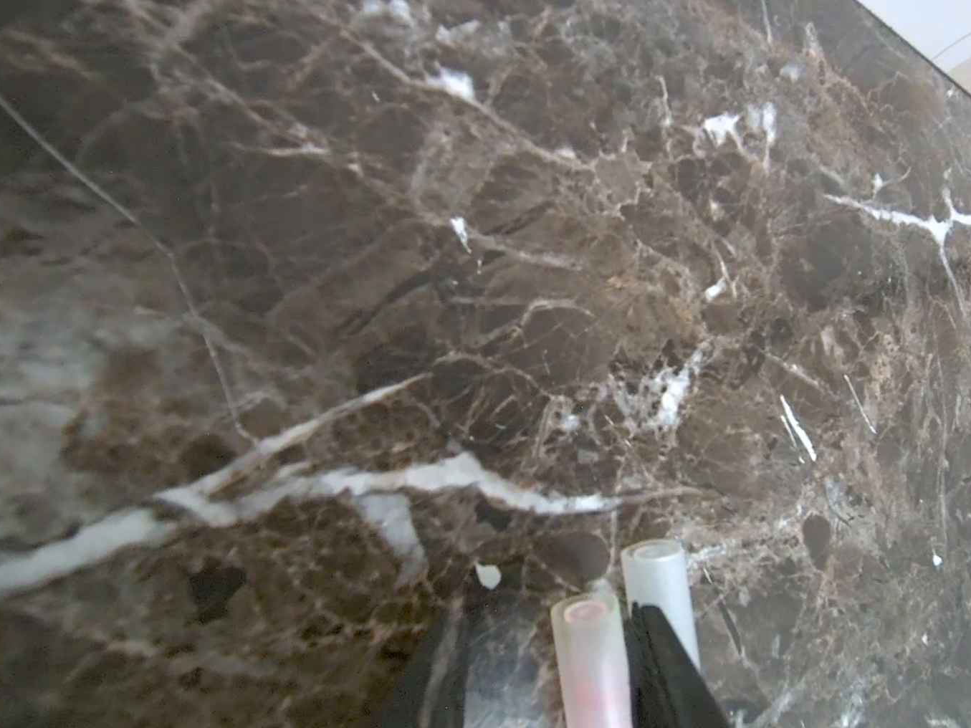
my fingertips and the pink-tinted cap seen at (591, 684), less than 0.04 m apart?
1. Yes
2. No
1
